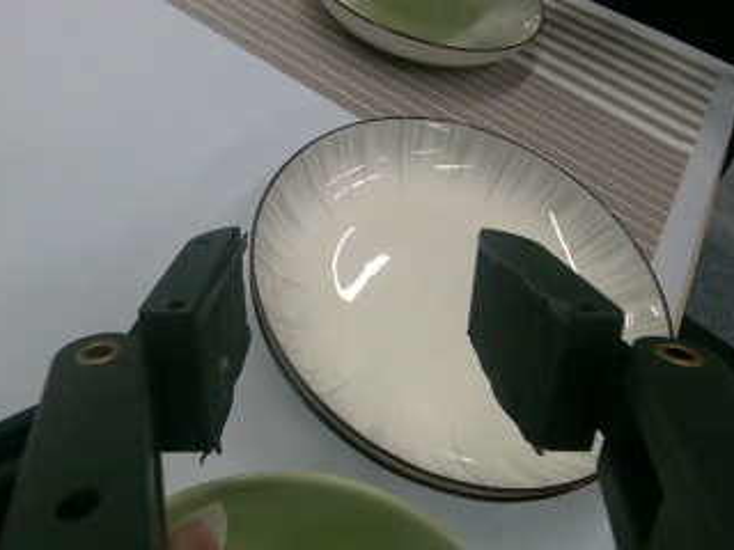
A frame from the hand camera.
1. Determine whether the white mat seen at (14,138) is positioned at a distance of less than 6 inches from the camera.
No.
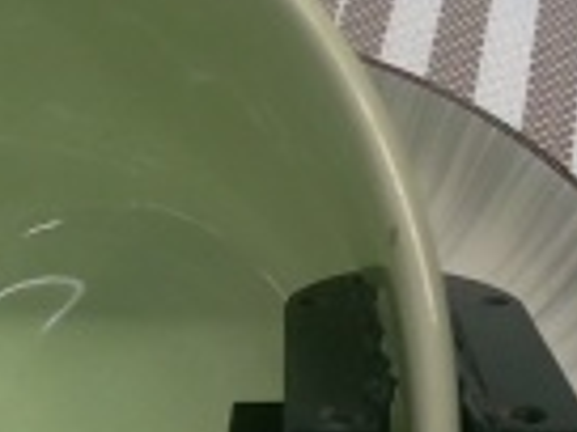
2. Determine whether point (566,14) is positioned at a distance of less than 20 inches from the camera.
Yes.
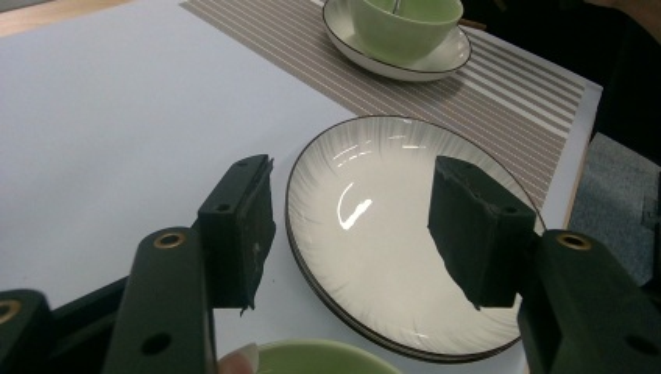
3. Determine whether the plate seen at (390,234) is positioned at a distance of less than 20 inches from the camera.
Yes.
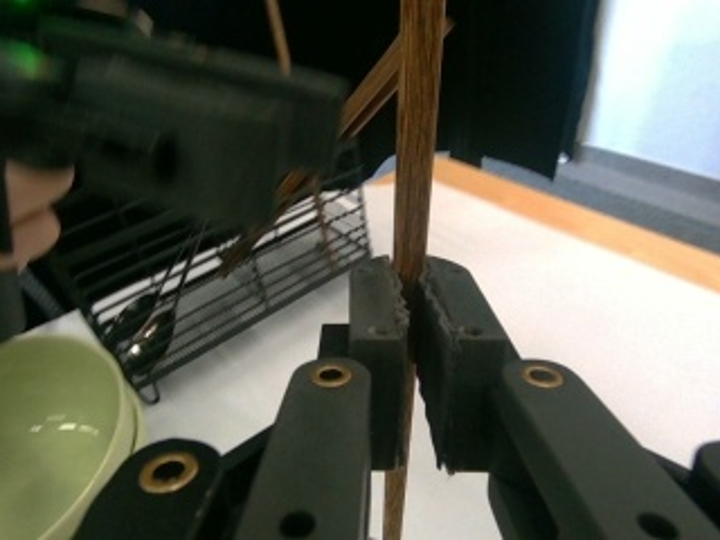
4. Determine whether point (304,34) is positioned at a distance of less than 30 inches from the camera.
No.
